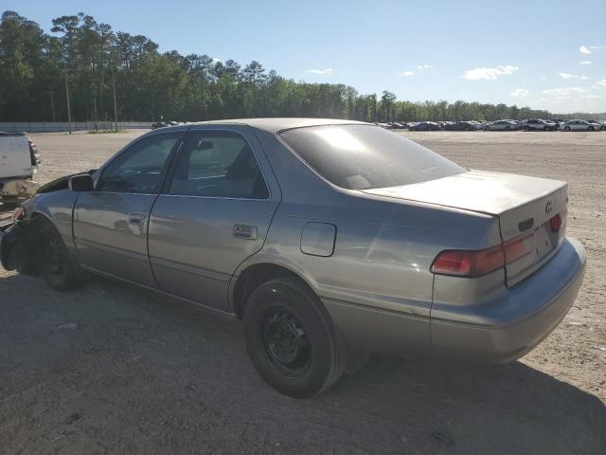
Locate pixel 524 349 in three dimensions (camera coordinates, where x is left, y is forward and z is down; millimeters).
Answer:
(-1129, 2576, 621)

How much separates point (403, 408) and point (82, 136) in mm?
68792

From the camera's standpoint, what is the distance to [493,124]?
7581 cm

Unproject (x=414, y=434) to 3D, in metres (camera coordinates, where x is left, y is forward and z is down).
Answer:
(-0.61, 2.75, 1.13)

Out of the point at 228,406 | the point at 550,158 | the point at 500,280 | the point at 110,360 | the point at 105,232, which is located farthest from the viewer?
the point at 550,158

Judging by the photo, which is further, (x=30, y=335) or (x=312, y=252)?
(x=30, y=335)

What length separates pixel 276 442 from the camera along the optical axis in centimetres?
269

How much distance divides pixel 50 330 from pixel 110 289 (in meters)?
0.98

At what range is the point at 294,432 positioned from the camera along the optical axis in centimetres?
278

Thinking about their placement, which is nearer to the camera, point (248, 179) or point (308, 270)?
point (308, 270)

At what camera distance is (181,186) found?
3.79 metres

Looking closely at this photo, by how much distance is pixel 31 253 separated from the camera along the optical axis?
17.3 feet

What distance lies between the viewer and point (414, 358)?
2695 millimetres

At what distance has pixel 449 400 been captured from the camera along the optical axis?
3.09 metres

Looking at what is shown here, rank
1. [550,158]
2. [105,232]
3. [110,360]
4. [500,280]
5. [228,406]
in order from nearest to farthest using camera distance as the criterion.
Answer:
1. [500,280]
2. [228,406]
3. [110,360]
4. [105,232]
5. [550,158]

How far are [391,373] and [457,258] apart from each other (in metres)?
1.33

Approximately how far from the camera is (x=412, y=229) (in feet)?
8.32

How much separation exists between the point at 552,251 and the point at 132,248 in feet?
10.0

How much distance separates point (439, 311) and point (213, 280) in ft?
5.29

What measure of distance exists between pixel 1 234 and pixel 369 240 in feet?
16.7

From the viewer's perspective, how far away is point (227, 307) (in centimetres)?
344

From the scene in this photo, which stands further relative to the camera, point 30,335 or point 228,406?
point 30,335

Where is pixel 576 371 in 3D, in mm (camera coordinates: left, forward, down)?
(-1823, 3365, 957)
